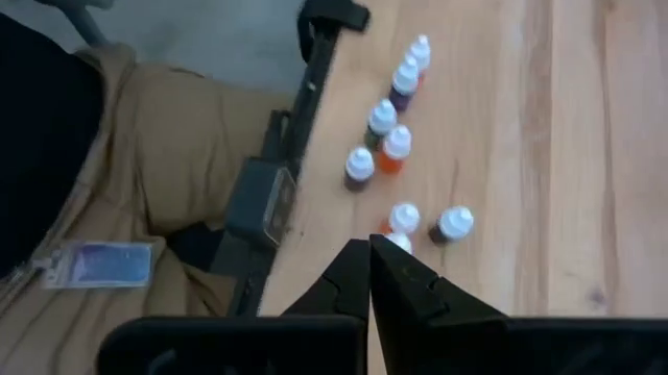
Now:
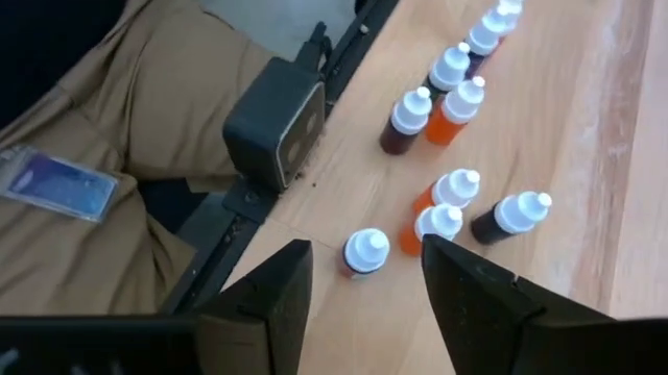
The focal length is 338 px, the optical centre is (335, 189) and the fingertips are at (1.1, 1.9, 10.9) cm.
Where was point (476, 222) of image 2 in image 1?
[432, 230]
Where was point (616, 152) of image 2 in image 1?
[538, 139]
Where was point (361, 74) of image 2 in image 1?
[316, 130]
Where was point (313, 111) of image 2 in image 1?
[285, 187]
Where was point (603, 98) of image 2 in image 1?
[520, 94]
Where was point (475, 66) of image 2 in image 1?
[403, 107]
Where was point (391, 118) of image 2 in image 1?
[346, 170]
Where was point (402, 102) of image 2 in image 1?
[349, 161]
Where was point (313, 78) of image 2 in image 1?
[277, 169]
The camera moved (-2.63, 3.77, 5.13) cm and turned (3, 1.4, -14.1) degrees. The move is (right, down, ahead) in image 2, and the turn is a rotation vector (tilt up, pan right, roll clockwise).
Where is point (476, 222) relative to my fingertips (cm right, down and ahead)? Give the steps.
Match in image 1: (432, 230)
Lens distortion: small
Without the rotation = (432, 230) rotated by (-3, -1.4, 14.1) degrees = (409, 269)
Parallax in x = 409 - 476 = -67 px
Pixels from centre = 409 - 335 = 74 px
Depth = (focal length * move right - pixels from centre * move ahead) / parallax = (338 * (-2.63) - 74 * 5.13) / (-67) = (-888.94 - 379.62) / (-67) = -1268.56 / (-67) = 18.9 cm
Right of the camera = (x - centre x) * depth / focal length = (476 - 335) * 18.9 / 338 = 7.9 cm
Down from the camera = (y - centre y) * depth / focal length = (222 - 189) * 18.9 / 338 = 1.8 cm
From the fingertips = (right, down, depth) - fingertips = (7.9, 1.8, 18.9) - (1.1, 1.9, 10.9) = (6.8, -0.1, 8.0) cm
Is that point where the fingertips would close? no
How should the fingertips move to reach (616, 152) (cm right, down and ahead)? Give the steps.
Match in image 1: (538, 139)
Lens distortion: small
Without the rotation = (538, 139) rotated by (-3, -1.4, 14.1) degrees = (530, 206)
Parallax in x = 530 - 616 = -86 px
Pixels from centre = 530 - 335 = 195 px
Depth = (focal length * move right - pixels from centre * move ahead) / parallax = (338 * (-2.63) - 195 * 5.13) / (-86) = (-888.94 - 1000.35) / (-86) = -1889.29 / (-86) = 22.0 cm
Right of the camera ≈ 18.5 cm
Down from the camera ≈ -2.5 cm
From the fingertips = (right, down, depth) - fingertips = (18.5, -2.5, 22.0) - (1.1, 1.9, 10.9) = (17.4, -4.4, 11.1) cm
Is that point where the fingertips would close? no
